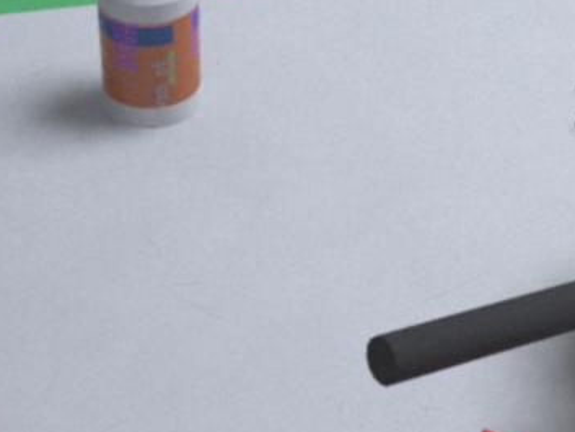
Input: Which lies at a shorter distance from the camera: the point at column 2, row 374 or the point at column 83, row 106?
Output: the point at column 2, row 374
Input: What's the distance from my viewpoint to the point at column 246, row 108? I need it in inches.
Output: around 40.9 inches
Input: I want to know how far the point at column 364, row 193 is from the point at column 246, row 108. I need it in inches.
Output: around 4.3 inches
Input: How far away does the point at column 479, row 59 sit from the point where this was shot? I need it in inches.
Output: around 42.7 inches
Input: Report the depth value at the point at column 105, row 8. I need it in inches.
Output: around 38.6 inches
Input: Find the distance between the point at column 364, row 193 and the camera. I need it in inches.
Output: around 38.3 inches
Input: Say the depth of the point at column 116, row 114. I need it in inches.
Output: around 40.3 inches
